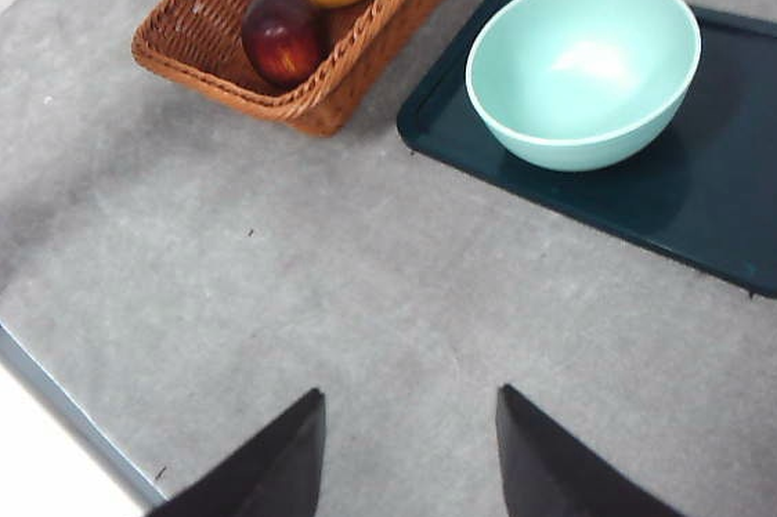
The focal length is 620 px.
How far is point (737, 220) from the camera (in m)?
0.323
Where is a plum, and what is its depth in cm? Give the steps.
Pixel: (282, 33)
Endpoints: (256, 71), (309, 0)
Apparent size = √((309 − 256)² + (71 − 0)²) = 89 px
Real size ≈ 6.2 cm
Distance from the camera = focal length × real size / apparent size = 620 × 6.2 / 89 = 43.2 cm
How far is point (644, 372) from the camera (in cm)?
30.5
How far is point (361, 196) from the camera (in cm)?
41.1
